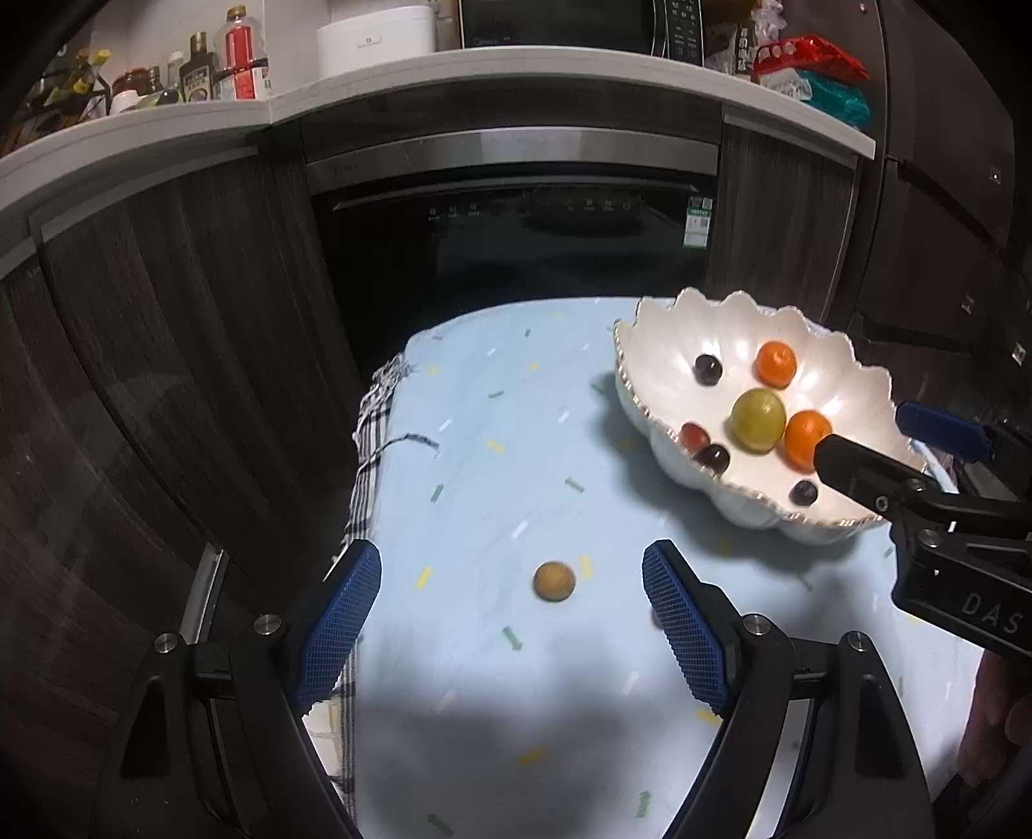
Would a ruler show the small brown round fruit @ <553, 581> as wider than 10 mm? Return a boolean. -> true
Determine whether the scalloped white bowl or the light blue cloth is closer to the camera. -> It looks like the light blue cloth is nearer.
Checking: how far is the small brown round fruit @ <553, 581> from my camera right now? -> Its depth is about 204 mm.
